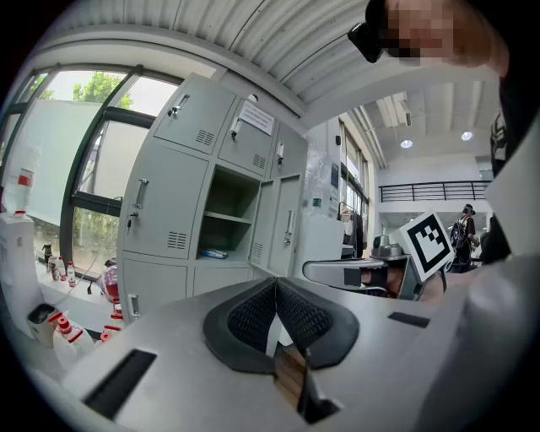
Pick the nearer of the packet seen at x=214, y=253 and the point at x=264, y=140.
The packet seen at x=214, y=253.
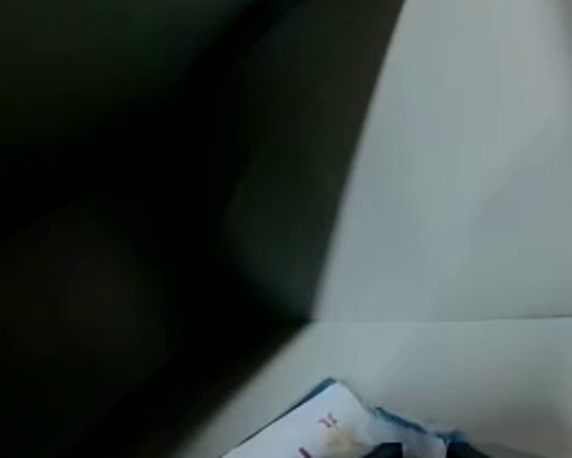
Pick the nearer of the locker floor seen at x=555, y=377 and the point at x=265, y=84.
The locker floor seen at x=555, y=377.
